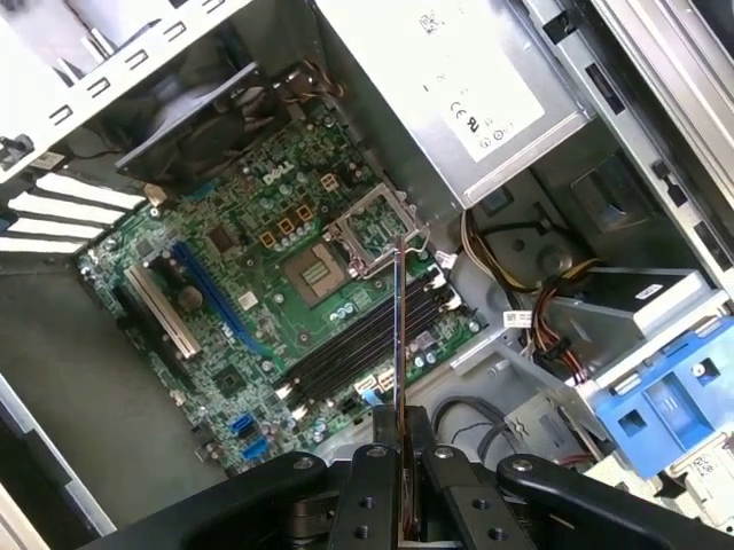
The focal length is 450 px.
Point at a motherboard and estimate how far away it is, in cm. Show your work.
Pixel: (248, 285)
Endpoints: (158, 375), (413, 208)
Size in pixels = sqrt((413 - 158)^2 + (375 - 208)^2) = 305 px
Physical size ≈ 25.0 cm
Depth = focal length * physical size / size in pixels = 450 * 25.0 / 305 = 36.9 cm
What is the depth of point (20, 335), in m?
0.282
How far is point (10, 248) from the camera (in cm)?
30.2
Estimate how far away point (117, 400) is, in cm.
32.1
